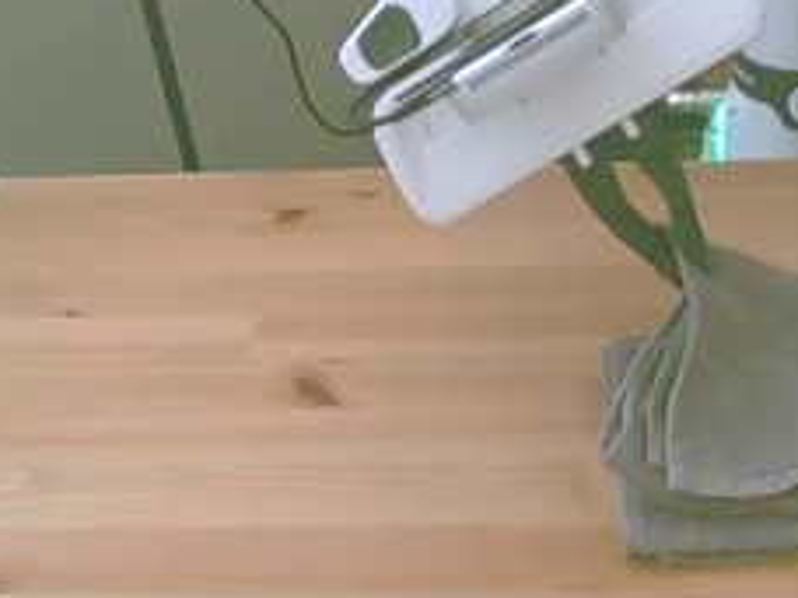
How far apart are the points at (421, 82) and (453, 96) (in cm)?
1.9
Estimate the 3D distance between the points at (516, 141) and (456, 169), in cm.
3.3
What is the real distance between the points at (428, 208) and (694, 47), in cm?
15.5
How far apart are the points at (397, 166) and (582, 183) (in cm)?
9.3
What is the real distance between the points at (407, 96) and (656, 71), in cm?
12.2
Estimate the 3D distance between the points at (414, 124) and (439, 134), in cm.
1.3
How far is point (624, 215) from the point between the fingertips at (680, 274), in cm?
4.8
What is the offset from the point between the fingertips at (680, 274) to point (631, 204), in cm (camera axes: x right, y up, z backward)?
-2.6, 3.6, 2.3
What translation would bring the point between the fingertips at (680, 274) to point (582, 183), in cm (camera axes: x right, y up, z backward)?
-5.1, 4.6, 2.7
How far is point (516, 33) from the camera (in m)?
0.654
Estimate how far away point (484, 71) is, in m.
0.676
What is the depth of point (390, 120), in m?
0.677
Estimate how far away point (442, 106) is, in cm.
68.1
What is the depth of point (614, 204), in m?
0.701
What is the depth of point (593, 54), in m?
0.670
